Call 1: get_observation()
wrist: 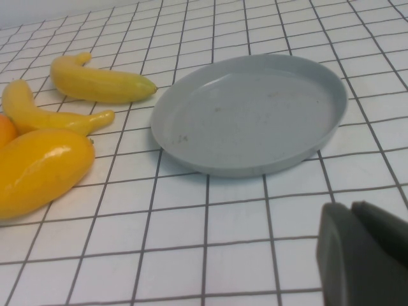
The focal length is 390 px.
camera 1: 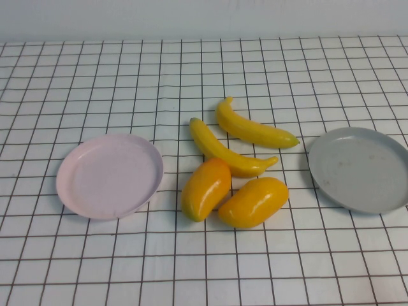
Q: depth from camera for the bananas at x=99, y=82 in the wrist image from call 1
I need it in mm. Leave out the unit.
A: 447
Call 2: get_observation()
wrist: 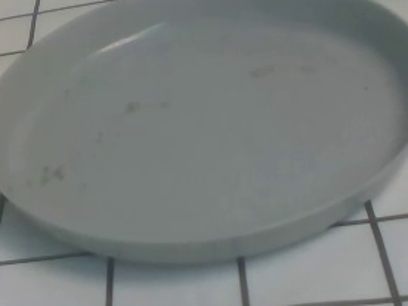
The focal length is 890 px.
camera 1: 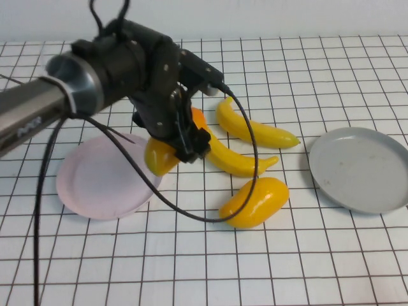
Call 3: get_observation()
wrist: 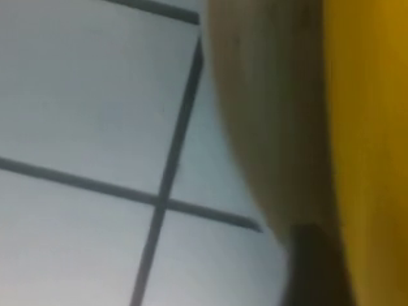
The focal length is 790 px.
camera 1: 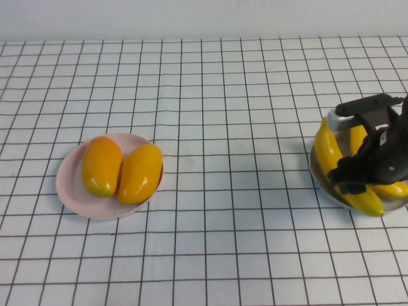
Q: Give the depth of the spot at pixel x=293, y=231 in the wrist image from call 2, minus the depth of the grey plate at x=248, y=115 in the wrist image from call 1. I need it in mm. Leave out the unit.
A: -69
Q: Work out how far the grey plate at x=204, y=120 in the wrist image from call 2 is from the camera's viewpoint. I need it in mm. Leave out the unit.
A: 394
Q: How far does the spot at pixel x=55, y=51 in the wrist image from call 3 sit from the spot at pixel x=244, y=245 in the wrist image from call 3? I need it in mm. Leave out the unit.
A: 60
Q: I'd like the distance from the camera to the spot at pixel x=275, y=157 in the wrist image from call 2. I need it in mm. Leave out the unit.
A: 367
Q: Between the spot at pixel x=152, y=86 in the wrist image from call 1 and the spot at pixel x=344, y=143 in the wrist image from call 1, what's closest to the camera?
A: spot at pixel x=344, y=143 in the wrist image from call 1
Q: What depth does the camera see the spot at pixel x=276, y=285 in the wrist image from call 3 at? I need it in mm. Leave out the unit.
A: 180
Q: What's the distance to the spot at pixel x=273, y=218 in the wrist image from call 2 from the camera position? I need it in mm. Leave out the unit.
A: 338
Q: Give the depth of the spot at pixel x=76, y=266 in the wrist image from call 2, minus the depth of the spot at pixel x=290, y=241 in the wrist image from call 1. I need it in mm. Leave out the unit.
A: 61
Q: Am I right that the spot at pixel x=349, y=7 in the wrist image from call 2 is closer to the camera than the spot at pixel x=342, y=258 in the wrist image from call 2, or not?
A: No
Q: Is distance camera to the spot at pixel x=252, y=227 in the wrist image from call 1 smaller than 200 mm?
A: No
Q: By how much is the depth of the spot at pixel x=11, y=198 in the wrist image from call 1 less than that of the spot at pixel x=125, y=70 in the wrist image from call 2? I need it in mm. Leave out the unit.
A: 122
